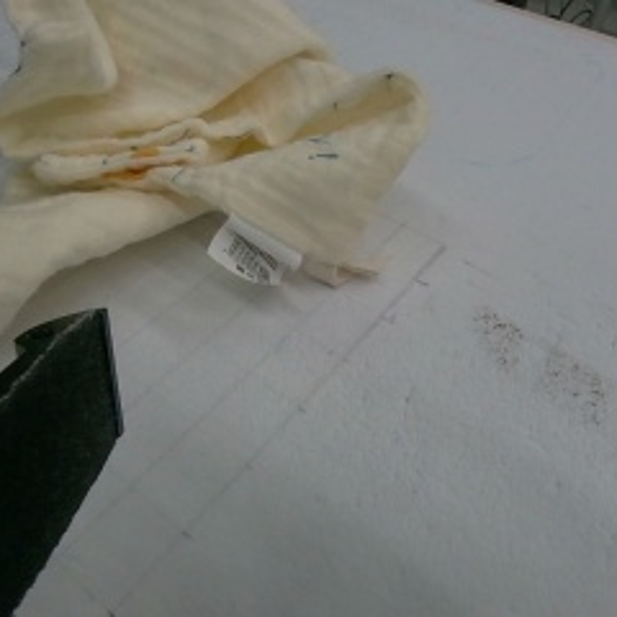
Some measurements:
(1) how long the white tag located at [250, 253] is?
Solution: I'd put the white tag located at [250, 253] at 2.6 cm.
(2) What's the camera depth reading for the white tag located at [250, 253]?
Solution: The depth is 19.3 cm.
